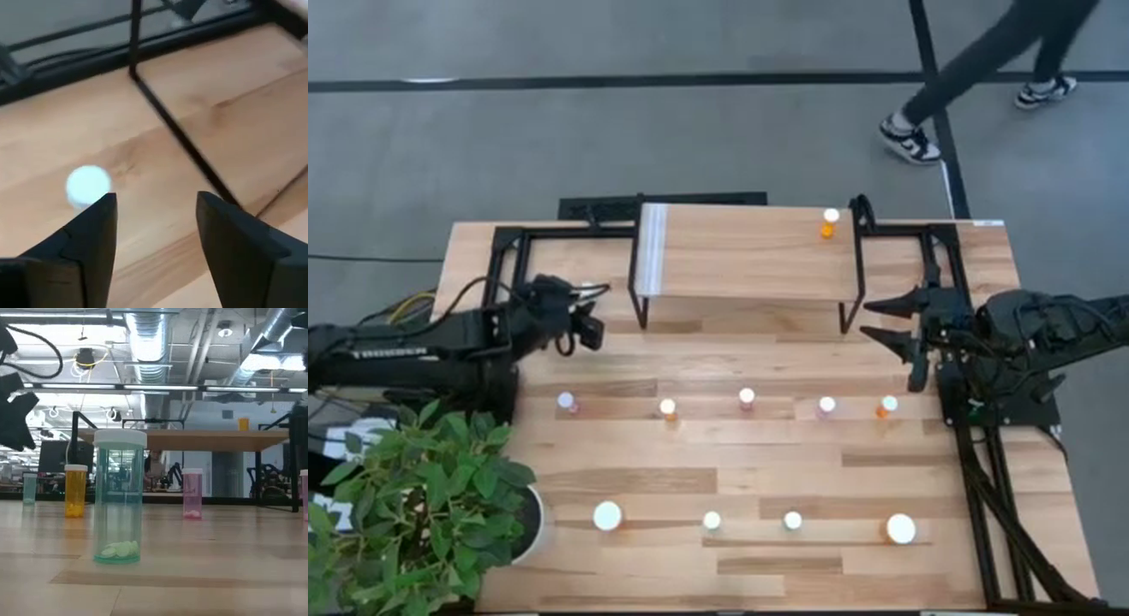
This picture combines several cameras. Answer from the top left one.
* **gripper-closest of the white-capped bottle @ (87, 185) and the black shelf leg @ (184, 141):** the white-capped bottle
